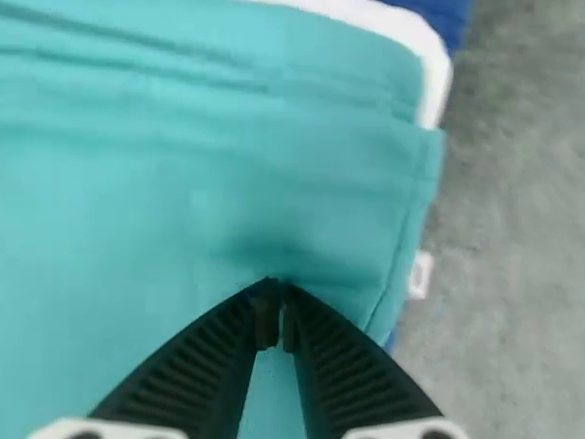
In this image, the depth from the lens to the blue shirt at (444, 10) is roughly 14 centimetres.
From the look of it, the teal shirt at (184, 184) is 14 centimetres from the camera.
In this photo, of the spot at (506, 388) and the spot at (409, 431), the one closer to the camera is the spot at (409, 431).
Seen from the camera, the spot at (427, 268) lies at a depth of 19 centimetres.
